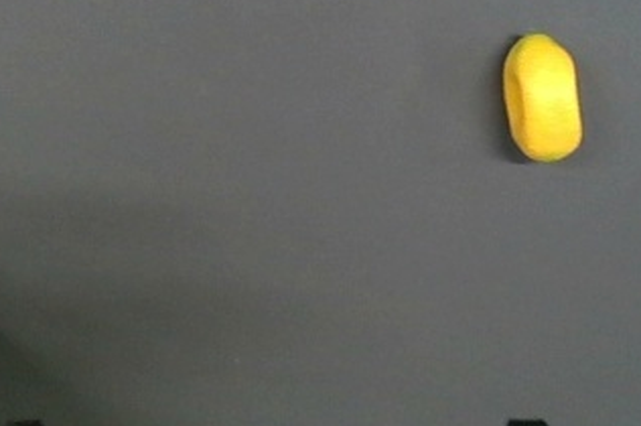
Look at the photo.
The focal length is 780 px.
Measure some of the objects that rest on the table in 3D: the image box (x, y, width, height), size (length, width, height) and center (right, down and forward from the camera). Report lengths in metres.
1. yellow toy: [503, 32, 79, 130], [0.078, 0.042, 0.046], [0.142, -0.077, 0.513] m

